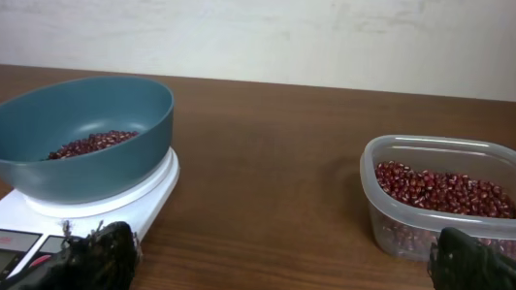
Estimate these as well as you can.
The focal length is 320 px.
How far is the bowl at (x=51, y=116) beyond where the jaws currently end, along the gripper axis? ~9.6 inches
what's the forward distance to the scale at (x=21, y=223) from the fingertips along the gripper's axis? ~5.7 inches
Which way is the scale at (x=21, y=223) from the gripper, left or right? left
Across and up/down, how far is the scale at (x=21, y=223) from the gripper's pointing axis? 9.5 inches left, then 5.0 inches down
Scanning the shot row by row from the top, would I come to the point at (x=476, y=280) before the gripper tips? no
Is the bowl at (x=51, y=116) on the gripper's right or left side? left
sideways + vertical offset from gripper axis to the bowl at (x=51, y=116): 10.3 inches left, then 2.5 inches down
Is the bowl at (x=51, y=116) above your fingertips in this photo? yes
